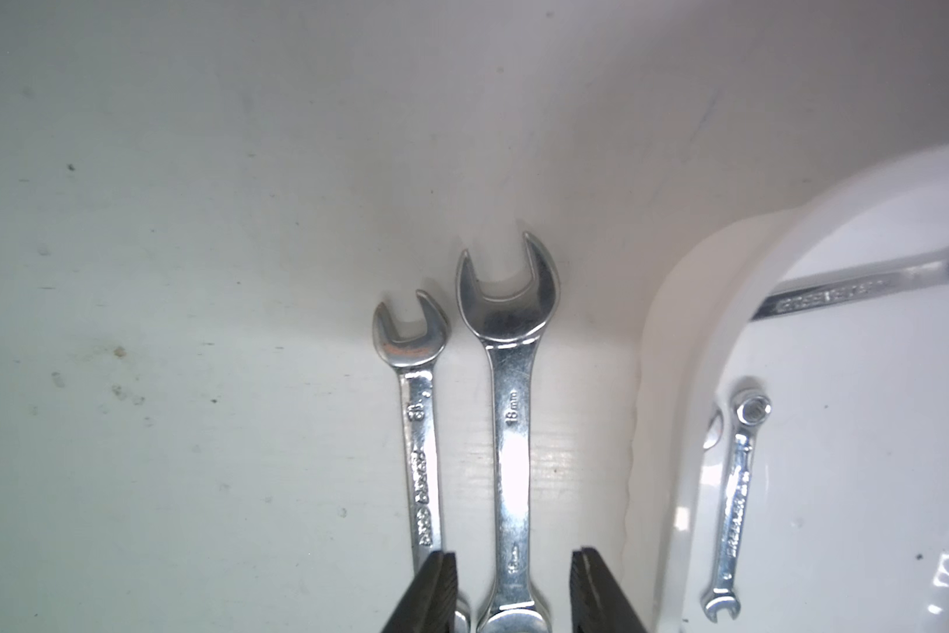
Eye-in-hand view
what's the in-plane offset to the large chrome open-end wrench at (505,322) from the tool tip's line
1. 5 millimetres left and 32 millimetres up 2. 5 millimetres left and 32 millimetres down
1.
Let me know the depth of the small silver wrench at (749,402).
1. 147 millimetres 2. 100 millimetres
1.
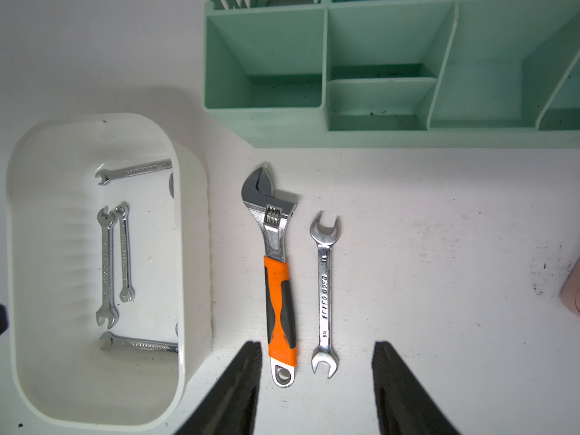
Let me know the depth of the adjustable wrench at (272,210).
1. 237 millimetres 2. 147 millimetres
1.
